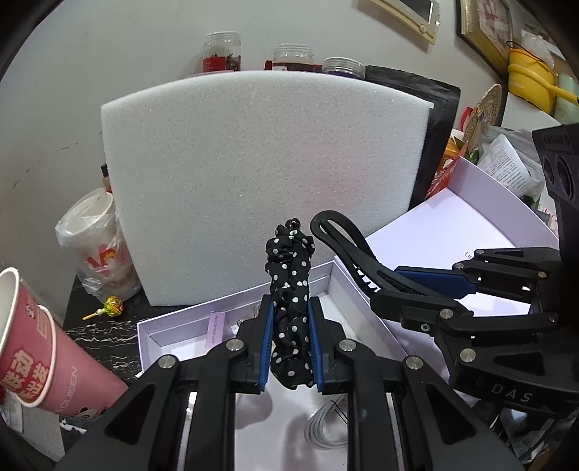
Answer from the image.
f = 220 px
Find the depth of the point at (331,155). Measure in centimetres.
19.0 centimetres

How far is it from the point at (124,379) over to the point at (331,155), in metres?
0.326 metres

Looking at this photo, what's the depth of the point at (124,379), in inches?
6.5 inches

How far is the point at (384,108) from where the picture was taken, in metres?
0.171 metres

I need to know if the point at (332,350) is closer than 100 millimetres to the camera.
yep

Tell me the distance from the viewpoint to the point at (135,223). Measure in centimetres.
18.4 centimetres

